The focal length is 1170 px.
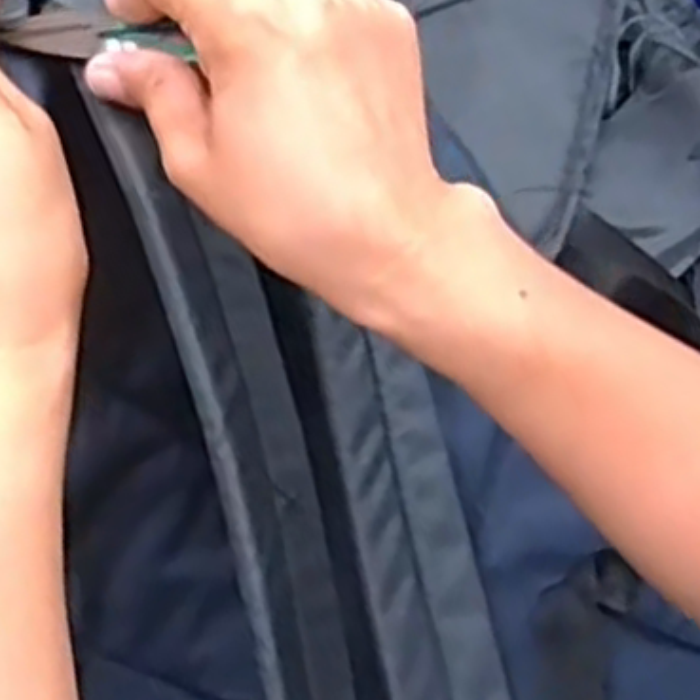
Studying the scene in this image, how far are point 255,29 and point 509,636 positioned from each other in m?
0.287

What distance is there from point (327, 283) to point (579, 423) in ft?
0.272

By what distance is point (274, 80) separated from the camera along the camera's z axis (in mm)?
301

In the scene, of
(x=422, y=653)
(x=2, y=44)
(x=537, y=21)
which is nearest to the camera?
(x=2, y=44)

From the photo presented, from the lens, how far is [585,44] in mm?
577

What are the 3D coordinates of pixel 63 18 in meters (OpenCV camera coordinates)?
(-0.088, -0.102, 0.359)

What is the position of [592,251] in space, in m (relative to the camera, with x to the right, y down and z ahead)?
(0.117, -0.048, 0.551)

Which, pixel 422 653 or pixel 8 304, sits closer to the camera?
pixel 8 304

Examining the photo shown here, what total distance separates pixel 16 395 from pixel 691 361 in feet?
0.642

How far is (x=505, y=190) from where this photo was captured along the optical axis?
542mm

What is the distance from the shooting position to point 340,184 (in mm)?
312

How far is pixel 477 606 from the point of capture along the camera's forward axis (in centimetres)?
47.8

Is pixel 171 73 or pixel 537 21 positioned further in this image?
pixel 537 21

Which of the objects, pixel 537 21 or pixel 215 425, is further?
pixel 537 21

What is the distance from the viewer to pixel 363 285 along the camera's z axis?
323 mm

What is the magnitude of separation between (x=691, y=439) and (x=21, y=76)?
23.1cm

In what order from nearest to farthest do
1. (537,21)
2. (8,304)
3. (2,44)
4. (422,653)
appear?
(8,304) < (2,44) < (422,653) < (537,21)

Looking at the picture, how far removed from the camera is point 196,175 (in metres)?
0.321

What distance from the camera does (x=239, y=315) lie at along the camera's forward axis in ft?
1.336

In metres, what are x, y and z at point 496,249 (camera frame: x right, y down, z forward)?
(0.042, -0.029, 0.331)

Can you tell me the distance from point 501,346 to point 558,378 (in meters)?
0.019

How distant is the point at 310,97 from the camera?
1.008ft
